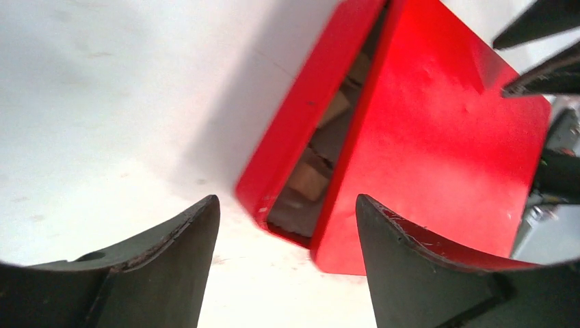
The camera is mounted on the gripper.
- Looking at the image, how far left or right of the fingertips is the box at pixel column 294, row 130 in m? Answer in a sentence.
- It's 0.004 metres to the right.
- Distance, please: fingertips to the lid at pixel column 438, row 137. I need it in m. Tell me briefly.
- About 0.147 metres from the lid at pixel column 438, row 137.
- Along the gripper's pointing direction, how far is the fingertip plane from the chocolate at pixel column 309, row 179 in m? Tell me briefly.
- Roughly 0.064 metres.
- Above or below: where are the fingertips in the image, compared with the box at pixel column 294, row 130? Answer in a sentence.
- In the image, the fingertips are below the box at pixel column 294, row 130.
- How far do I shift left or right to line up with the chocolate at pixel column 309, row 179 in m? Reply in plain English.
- For the chocolate at pixel column 309, row 179: 0.017 metres to the right.
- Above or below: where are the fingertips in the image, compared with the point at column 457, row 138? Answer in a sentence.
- In the image, the fingertips are below the point at column 457, row 138.
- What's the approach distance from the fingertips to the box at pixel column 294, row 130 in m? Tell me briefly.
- Still 0.062 metres.
